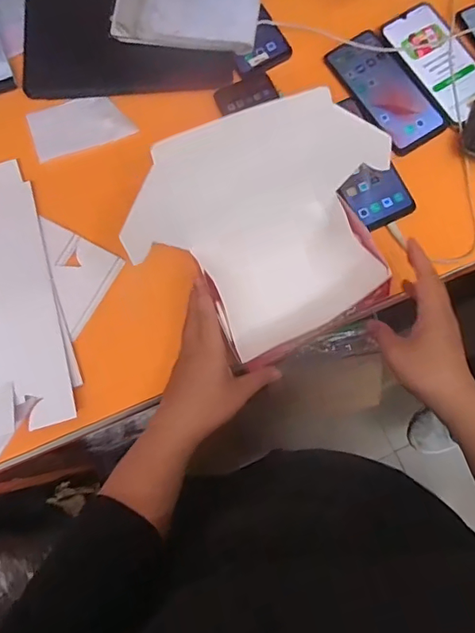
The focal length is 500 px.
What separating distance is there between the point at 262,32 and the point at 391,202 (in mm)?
270

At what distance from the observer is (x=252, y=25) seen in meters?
0.604

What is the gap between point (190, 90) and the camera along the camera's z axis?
61.7 centimetres

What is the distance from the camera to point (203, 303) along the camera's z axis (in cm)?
49.5

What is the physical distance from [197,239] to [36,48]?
0.348 metres

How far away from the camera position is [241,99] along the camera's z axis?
60.6 cm

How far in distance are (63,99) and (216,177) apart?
26.4cm

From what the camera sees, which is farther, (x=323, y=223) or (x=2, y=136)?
(x=2, y=136)

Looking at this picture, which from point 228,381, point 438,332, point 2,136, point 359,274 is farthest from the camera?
point 2,136

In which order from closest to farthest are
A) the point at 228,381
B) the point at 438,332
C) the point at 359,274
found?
the point at 438,332 < the point at 228,381 < the point at 359,274

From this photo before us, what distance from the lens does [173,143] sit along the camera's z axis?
46.9cm

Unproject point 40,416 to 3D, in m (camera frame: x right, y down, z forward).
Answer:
(-0.202, 0.103, 0.510)

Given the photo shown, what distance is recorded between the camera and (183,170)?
0.479 meters

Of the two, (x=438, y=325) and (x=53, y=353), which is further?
(x=53, y=353)

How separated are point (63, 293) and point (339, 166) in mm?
327

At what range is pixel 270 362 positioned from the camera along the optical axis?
0.498m

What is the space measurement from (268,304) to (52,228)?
0.264m

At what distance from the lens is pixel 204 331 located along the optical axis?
0.492 m

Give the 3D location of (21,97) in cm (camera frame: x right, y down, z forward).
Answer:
(-26.5, -26.8, 60.7)

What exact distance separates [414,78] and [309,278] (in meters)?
0.293

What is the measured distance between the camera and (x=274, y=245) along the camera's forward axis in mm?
525

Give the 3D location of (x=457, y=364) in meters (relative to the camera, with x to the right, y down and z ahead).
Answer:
(0.192, 0.042, 0.432)

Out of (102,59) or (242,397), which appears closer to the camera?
(242,397)
